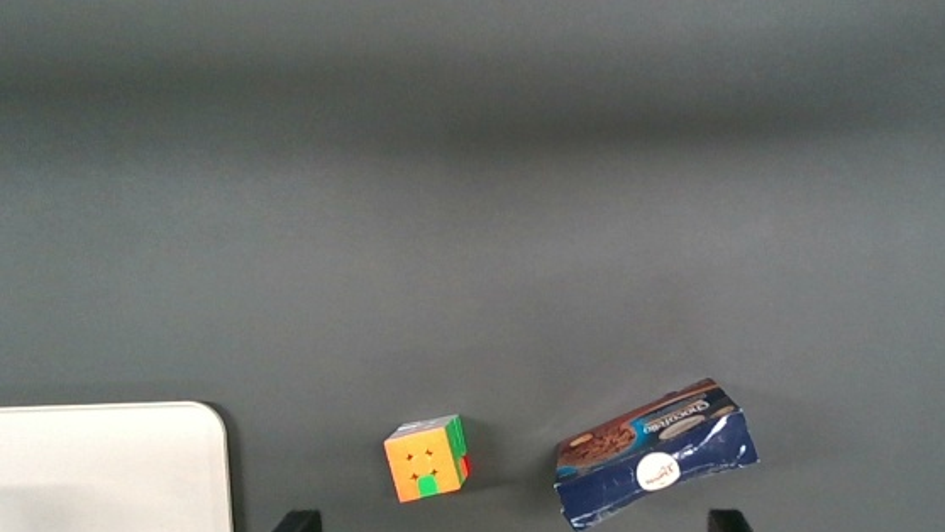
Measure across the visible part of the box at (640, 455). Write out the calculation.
Actual size ≈ 15.5 cm
Edge pixels: (555, 489), (743, 416)
Size in the image = √((743 - 555)² + (489 - 416)²) = 202 px
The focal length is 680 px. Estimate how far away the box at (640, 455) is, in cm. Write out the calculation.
Distance = focal length · actual size / size in the image = 680 · 15.5 / 202 = 52.2 cm
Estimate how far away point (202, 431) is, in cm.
64.2
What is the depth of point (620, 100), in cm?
61.3
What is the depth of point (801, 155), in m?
0.61
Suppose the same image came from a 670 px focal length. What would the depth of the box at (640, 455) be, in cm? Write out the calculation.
Distance = focal length · actual size / size in the image = 670 · 15.5 / 202 = 51.4 cm
